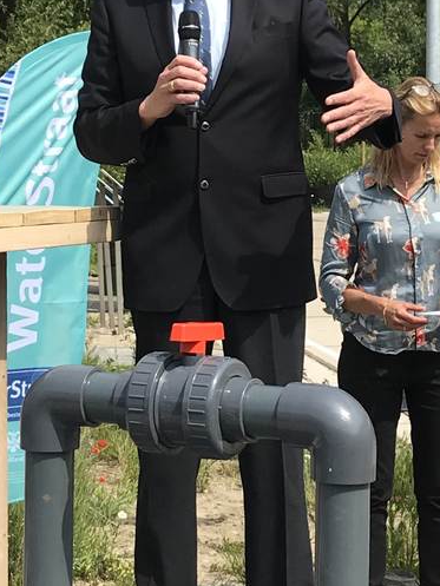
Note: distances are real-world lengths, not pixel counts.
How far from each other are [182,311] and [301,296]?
0.99 feet

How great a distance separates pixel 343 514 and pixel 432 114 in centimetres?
264

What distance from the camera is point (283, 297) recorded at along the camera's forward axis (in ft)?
11.8

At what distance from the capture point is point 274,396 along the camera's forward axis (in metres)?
2.45

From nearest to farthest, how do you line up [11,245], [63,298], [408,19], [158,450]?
[158,450]
[11,245]
[63,298]
[408,19]

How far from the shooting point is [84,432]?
25.9 feet

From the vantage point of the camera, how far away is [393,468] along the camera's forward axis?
194 inches

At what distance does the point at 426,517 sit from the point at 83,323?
178 cm

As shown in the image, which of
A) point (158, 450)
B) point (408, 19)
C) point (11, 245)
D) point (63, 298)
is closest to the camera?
point (158, 450)

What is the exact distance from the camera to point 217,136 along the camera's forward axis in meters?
3.56

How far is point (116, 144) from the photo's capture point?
3.51 metres

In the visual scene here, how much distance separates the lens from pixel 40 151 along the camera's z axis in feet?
19.5

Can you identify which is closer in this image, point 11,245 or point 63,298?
point 11,245

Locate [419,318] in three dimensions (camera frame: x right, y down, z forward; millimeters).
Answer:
(622, 81, 4585)

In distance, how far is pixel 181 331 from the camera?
2.53 meters

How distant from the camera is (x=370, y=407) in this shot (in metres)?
4.77

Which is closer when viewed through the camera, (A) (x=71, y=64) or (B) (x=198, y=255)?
(B) (x=198, y=255)

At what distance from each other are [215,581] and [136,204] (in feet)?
8.11

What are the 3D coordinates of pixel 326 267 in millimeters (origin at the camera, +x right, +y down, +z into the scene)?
(356, -87, 4951)

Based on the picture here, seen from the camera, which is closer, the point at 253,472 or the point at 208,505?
the point at 253,472

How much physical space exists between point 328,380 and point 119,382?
7405 millimetres

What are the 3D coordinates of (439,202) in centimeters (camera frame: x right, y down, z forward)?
(72, -30, 481)

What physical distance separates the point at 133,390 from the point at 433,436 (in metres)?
2.42
